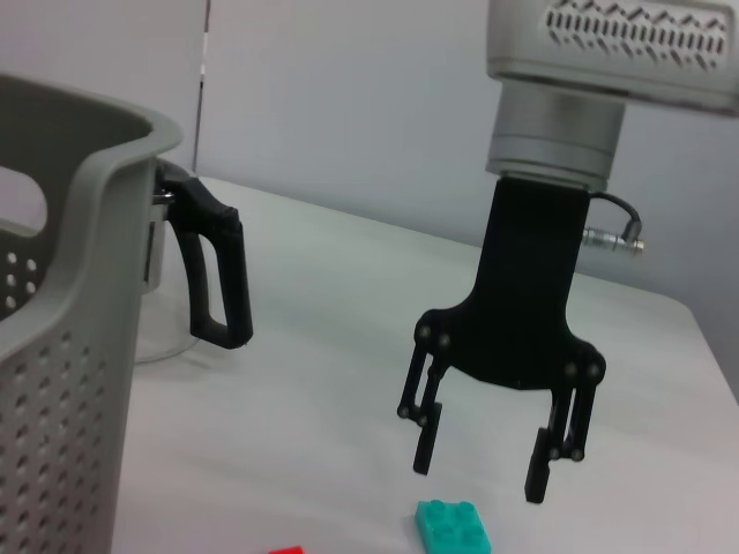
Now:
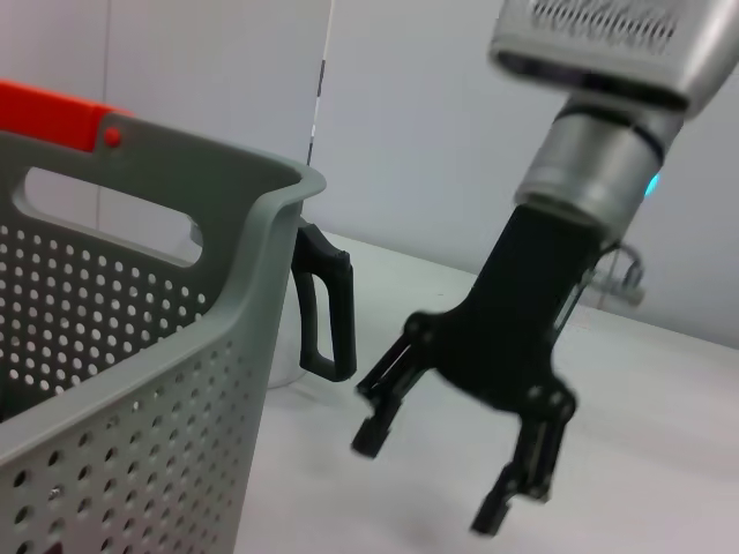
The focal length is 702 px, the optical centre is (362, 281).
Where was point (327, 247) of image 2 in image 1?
[212, 203]
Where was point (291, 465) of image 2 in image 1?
[181, 445]
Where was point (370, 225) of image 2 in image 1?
[270, 173]
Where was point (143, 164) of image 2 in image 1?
out of view
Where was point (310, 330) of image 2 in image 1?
[199, 295]
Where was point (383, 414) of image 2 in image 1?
moved
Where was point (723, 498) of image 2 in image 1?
[627, 441]
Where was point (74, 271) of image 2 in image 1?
out of view
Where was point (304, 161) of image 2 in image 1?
[194, 104]
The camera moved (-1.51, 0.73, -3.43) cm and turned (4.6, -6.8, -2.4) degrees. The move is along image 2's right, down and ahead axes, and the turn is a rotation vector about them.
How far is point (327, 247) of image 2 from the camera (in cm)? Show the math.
Same point in image 1: (212, 203)
Lens distortion: small
Corrected for the turn = (212, 203) rotated by (-4.6, 6.8, 2.4) degrees = (300, 256)
Shift in x = 300 - 327 = -27 px
Pixels from centre = 300 - 362 = -62 px
Depth = (focal length * move right - pixels from centre * move ahead) / shift = (702 * (-1.51) - (-62) * (-3.43)) / (-27) = (-1060.02 - 212.66) / (-27) = -1272.68 / (-27) = 47.1 cm
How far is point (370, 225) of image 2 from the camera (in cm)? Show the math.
Same point in image 1: (270, 173)
Lens distortion: small
Corrected for the turn = (270, 173) rotated by (-4.6, 6.8, 2.4) degrees = (358, 229)
Shift in x = 358 - 370 = -12 px
Pixels from centre = 358 - 362 = -4 px
Depth = (focal length * move right - pixels from centre * move ahead) / shift = (702 * (-1.51) - (-4) * (-3.43)) / (-12) = (-1060.02 - 13.72) / (-12) = -1073.74 / (-12) = 89.5 cm
